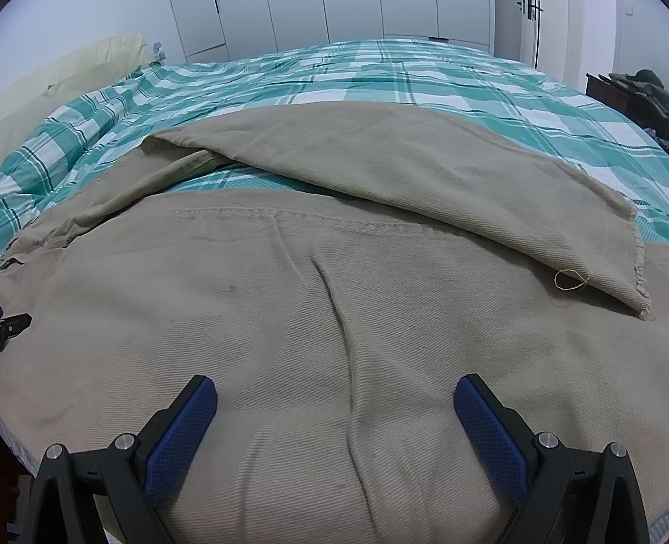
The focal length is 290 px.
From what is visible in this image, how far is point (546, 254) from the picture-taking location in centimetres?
12.6

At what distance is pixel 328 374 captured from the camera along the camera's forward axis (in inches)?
4.13

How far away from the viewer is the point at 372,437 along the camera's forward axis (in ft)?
0.284

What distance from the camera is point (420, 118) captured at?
0.745ft

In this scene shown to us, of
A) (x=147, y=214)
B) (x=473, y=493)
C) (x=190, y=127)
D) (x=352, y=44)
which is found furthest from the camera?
(x=352, y=44)

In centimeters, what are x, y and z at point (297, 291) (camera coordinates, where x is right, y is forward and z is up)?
(-1.8, 14.0, -0.9)

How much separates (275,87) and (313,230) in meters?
0.464

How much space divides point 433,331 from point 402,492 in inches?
2.61

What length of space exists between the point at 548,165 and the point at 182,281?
280 millimetres

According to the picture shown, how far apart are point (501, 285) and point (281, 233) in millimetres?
125

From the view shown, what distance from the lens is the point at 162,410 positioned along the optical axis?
0.251 feet

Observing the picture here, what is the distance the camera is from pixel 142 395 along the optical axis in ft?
0.346

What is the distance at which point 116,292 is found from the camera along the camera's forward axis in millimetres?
154

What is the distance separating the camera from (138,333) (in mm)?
129

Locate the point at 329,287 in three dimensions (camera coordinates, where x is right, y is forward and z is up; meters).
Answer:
(-0.003, 0.139, -0.007)

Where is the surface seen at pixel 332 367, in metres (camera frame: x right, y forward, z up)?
(-0.001, 0.107, -0.036)

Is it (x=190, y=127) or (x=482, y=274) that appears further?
(x=190, y=127)

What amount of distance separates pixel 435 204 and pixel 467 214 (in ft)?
0.065

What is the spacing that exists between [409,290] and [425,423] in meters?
0.062

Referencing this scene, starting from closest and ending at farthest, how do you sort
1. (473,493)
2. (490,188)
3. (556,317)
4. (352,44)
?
(473,493), (556,317), (490,188), (352,44)

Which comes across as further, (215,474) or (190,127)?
(190,127)

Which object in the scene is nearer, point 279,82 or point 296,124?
point 296,124

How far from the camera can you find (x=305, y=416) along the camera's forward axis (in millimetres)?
96
